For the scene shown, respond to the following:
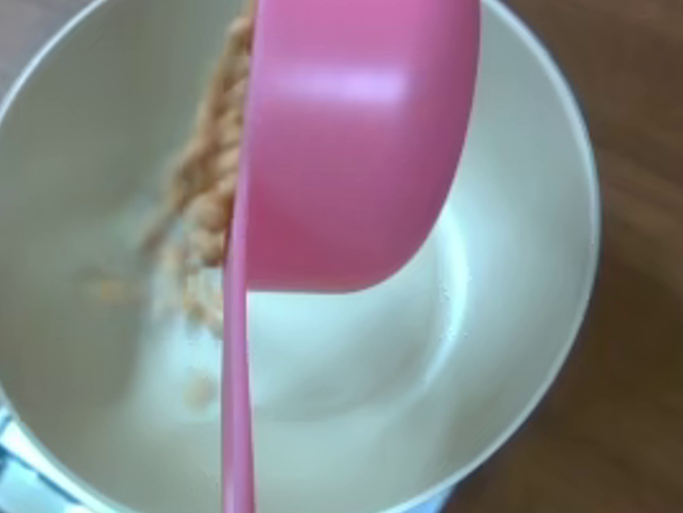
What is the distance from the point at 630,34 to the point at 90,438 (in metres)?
0.25

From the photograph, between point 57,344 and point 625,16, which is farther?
point 625,16

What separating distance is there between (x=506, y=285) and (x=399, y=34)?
0.490 feet

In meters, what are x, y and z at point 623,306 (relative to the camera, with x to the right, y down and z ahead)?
(0.098, 0.018, 0.300)

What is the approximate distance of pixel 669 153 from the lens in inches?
12.44

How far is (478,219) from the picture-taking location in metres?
0.27

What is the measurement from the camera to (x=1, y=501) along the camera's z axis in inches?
11.10

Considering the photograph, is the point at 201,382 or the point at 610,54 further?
the point at 610,54

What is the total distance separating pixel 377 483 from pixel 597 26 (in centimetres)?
21.0

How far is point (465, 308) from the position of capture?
10.42 inches

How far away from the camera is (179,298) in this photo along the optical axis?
27.0 centimetres

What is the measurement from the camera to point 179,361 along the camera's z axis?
0.866ft

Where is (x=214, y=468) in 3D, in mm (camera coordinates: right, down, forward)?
(-39, 64, 243)

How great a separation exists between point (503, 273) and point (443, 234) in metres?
0.03

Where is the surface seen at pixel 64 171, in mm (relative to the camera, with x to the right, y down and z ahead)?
(-87, -27, 254)

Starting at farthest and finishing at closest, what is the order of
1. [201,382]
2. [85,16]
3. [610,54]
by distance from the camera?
[610,54] → [201,382] → [85,16]

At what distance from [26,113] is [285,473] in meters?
0.13

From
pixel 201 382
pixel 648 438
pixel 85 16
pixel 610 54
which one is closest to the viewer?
pixel 85 16

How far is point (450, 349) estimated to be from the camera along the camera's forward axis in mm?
260

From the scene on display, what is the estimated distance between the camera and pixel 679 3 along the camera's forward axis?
1.098 ft

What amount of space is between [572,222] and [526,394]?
0.153ft

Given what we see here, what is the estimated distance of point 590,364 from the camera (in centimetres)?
29.5
